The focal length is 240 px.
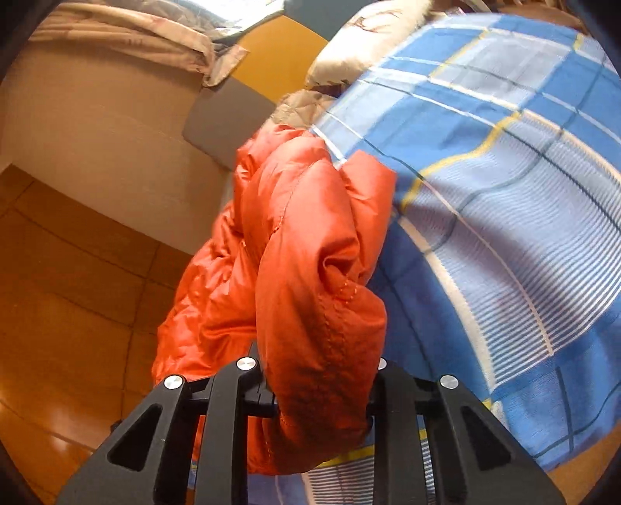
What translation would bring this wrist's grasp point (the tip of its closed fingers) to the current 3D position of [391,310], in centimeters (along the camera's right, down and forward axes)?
(5.7, -0.1, 3.4)

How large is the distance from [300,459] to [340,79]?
0.814m

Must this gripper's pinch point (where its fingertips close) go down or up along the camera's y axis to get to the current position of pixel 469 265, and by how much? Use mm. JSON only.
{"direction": "up", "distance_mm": 33}

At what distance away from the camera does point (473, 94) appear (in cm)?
15.9

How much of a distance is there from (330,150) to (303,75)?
75.1 cm

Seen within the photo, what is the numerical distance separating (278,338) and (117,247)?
1.776m

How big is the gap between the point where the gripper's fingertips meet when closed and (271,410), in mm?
64

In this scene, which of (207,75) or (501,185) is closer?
(501,185)

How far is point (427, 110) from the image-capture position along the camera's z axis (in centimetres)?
20.7

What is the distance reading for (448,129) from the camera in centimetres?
17.6

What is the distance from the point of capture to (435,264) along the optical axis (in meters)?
0.149

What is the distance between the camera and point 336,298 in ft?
0.226

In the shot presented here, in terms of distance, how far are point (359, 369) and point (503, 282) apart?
0.348 feet

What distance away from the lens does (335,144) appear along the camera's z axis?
1.090 ft

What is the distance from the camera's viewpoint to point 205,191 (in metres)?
1.400

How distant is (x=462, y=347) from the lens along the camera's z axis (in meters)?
0.114

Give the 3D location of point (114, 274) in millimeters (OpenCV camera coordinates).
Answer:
(-1238, 87, 1135)

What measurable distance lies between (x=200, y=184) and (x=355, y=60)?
3.936 feet

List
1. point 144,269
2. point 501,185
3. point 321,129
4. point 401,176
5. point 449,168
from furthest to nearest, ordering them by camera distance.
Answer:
point 144,269 > point 321,129 > point 401,176 > point 449,168 > point 501,185

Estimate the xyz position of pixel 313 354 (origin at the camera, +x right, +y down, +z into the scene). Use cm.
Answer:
(0.1, 2.8, 6.7)

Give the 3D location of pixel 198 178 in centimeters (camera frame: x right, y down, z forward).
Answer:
(-70.3, -51.2, 132.7)

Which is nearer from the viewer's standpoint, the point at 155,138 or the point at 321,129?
the point at 321,129

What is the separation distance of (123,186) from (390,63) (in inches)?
65.72

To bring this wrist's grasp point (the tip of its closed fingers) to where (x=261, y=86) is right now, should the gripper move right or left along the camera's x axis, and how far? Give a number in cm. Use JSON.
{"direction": "left", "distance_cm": 21.3}

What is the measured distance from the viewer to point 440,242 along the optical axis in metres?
0.151

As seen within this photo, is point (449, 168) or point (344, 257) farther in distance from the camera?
point (449, 168)

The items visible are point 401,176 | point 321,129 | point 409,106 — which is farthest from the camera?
point 321,129
